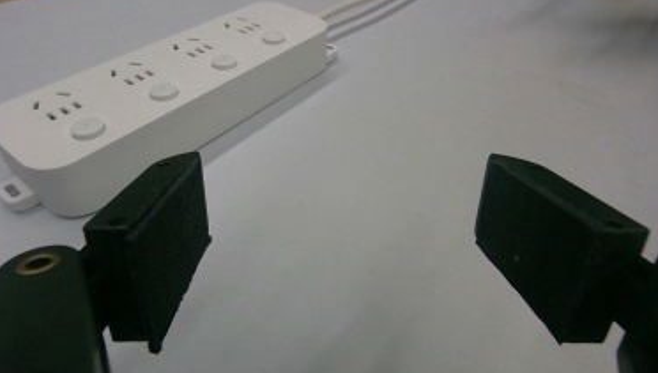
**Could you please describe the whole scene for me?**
A white power strip with a row of sockets and round buttons lies on a pale, smooth surface, with its cable leading away at the far end. Two dark gripper fingers reach in from the left and right sides of the view. The space between the fingers is empty.

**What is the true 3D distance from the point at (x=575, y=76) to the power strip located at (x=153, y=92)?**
303mm.

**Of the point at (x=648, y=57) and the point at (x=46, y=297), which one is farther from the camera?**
The point at (x=648, y=57).

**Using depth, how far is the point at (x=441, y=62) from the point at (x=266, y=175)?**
184mm.

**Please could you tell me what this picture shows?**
It shows an open dark gripper over a pale surface, with a white multi-socket power strip lying at the upper left.

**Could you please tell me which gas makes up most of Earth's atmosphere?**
Nitrogen

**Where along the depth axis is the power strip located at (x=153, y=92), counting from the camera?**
198mm.

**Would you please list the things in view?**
Power strip, its cable, two gripper fingers, pale surface

